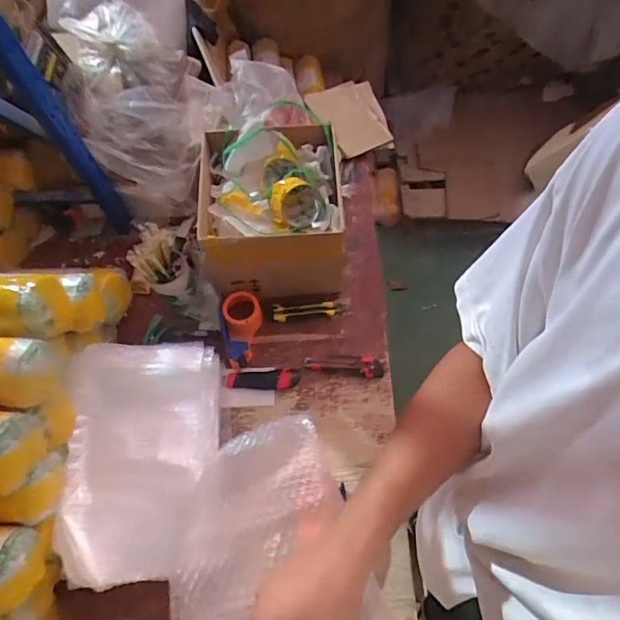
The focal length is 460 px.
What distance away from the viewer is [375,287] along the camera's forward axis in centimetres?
102.6

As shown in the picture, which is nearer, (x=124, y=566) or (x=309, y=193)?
(x=124, y=566)

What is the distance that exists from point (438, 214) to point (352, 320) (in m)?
1.103

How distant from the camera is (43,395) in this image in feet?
2.127

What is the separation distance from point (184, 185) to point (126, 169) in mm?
118

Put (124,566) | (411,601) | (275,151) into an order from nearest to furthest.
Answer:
(124,566) < (411,601) < (275,151)

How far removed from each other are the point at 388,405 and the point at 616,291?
652 millimetres

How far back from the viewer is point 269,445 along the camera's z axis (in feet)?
2.035

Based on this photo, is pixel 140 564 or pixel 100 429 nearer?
pixel 140 564

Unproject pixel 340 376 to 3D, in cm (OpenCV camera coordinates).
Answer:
(6.0, 13.0, 90.3)

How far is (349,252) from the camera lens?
1.039 m

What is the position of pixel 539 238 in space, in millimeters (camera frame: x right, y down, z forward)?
(171, -53, 344)

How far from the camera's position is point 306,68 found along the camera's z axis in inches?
73.80

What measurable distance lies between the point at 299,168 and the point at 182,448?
21.19 inches

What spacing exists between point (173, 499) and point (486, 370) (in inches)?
20.64

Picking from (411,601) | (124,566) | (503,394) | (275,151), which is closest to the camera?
(503,394)

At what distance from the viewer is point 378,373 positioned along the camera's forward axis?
90.0 centimetres

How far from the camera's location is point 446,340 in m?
1.819

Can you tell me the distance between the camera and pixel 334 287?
3.206ft

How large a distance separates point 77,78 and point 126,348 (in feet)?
1.834

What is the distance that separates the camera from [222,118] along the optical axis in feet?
3.468

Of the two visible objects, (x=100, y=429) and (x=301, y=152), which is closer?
(x=100, y=429)

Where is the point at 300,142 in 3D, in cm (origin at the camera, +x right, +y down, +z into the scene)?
(-1.8, -32.8, 90.4)
